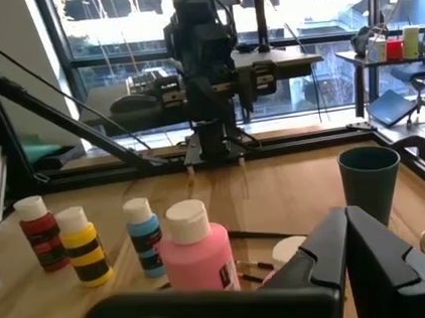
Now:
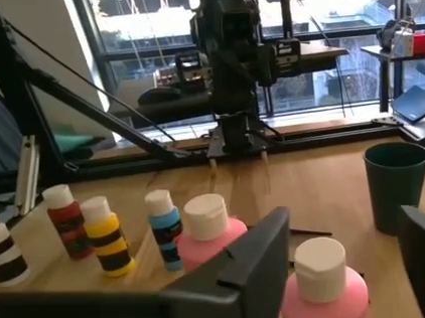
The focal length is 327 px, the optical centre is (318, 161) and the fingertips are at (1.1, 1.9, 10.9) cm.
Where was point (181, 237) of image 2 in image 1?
[162, 244]
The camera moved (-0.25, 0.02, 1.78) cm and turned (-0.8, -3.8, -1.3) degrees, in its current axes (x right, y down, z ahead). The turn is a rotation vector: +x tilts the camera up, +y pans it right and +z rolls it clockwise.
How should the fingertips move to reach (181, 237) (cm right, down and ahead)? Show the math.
Same point in image 1: (162, 244)
Lens distortion: small
Corrected for the turn = (162, 244) rotated by (0.8, 3.8, 1.3) degrees = (187, 234)
Disparity in x = 187 − 181 = 6 px, too small to triangulate
Depth by eye ≈ 23.4 cm
Right of the camera = (x − centre x) × depth ÷ focal length = (181 − 318) × 23.4 ÷ 327 = -9.8 cm
Down from the camera = (y − centre y) × depth ÷ focal length = (237 − 161) × 23.4 ÷ 327 = 5.4 cm
Offset = (right, down, depth) − fingertips = (-9.8, 5.4, 23.4) − (1.1, 1.9, 10.9) = (-10.9, 3.5, 12.5) cm
Between the fingers? no
